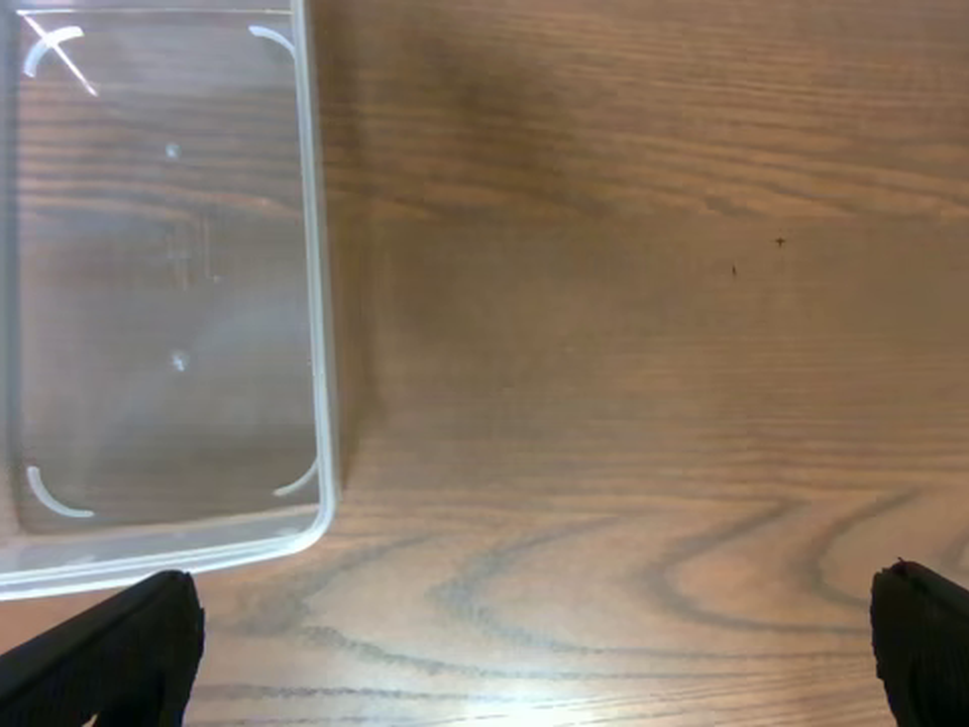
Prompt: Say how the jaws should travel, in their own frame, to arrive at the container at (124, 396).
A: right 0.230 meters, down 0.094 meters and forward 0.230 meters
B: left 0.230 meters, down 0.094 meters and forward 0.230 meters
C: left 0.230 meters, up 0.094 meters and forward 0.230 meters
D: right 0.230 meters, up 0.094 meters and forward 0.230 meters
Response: B: left 0.230 meters, down 0.094 meters and forward 0.230 meters

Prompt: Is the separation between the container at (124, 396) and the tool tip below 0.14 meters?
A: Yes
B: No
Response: B: No

